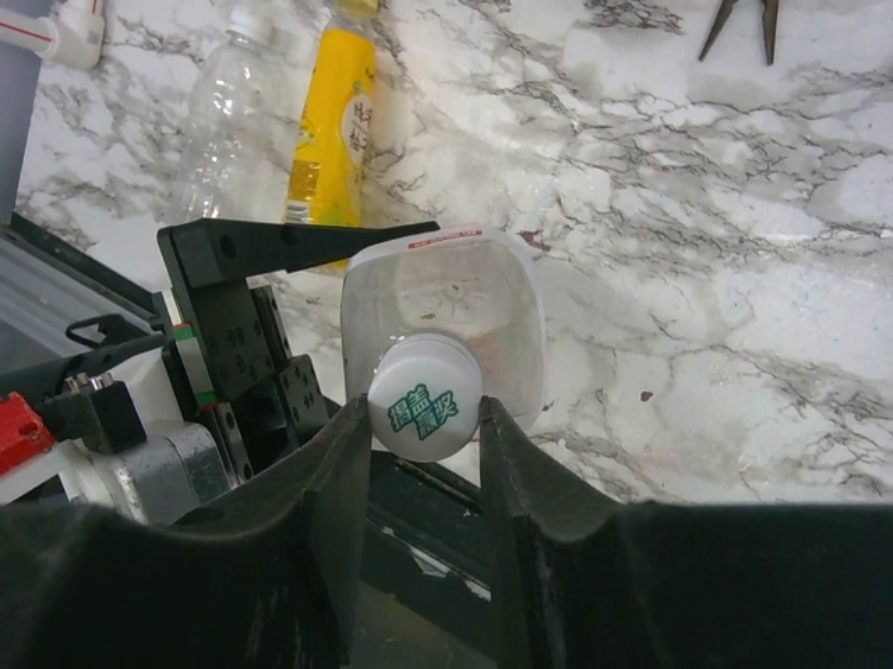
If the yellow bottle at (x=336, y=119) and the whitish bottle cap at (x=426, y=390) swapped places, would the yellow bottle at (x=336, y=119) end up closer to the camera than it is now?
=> Yes
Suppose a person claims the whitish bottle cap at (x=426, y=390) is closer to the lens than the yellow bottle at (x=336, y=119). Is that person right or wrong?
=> Right
